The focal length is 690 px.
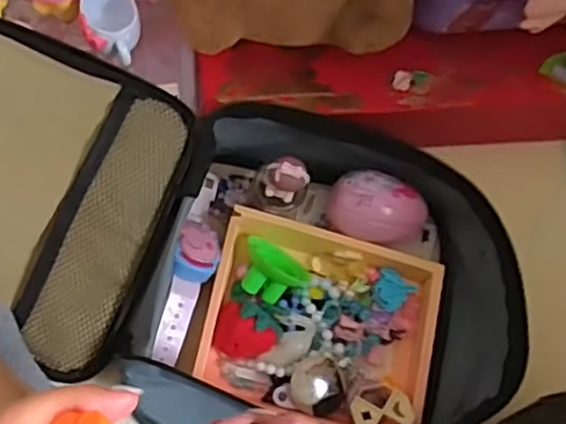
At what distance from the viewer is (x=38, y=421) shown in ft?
0.683

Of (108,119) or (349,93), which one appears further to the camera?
(349,93)

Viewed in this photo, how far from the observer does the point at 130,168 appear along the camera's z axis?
485 millimetres

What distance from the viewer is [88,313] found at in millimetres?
488

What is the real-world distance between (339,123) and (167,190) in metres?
0.139

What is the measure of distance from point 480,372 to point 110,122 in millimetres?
314

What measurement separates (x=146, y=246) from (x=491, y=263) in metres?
0.250

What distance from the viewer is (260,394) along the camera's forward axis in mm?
514

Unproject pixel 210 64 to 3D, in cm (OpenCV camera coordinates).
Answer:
(-5.8, -11.2, 52.5)

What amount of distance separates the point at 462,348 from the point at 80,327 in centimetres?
28.1

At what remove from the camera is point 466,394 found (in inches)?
19.81

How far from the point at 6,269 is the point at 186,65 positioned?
0.205m

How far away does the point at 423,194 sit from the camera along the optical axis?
54.6 centimetres

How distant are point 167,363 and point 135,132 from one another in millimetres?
170

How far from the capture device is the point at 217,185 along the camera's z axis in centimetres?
56.4

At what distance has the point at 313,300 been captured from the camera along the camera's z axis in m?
0.535

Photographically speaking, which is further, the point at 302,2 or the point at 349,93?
the point at 349,93

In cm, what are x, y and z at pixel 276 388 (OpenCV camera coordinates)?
(-0.7, 13.0, 50.4)

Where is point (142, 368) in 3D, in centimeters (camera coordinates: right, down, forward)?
(-10.0, 11.0, 46.8)

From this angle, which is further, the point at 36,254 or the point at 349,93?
the point at 349,93

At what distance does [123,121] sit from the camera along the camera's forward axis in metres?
0.480
